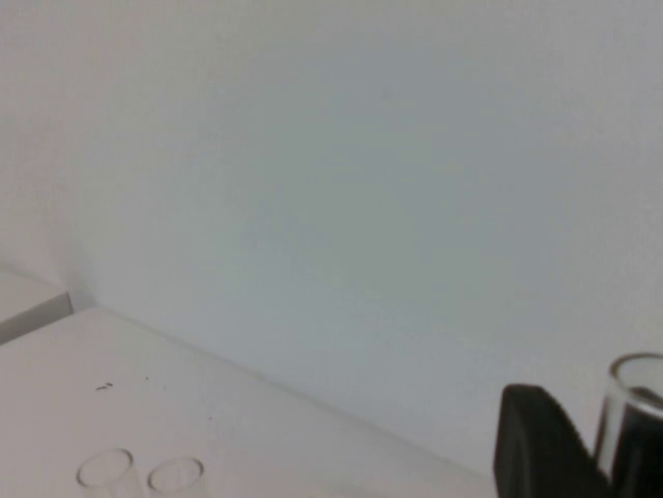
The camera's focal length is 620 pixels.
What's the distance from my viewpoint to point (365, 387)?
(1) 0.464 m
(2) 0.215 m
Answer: (1) 0.464 m
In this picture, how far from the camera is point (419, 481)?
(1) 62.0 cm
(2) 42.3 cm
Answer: (2) 42.3 cm
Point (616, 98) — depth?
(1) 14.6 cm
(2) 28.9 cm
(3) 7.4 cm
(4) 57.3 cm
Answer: (2) 28.9 cm
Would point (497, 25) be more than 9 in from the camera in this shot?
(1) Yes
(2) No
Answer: (1) Yes
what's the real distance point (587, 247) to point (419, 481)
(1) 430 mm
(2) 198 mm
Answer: (2) 198 mm
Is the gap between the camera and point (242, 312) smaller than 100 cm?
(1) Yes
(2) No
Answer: (1) Yes
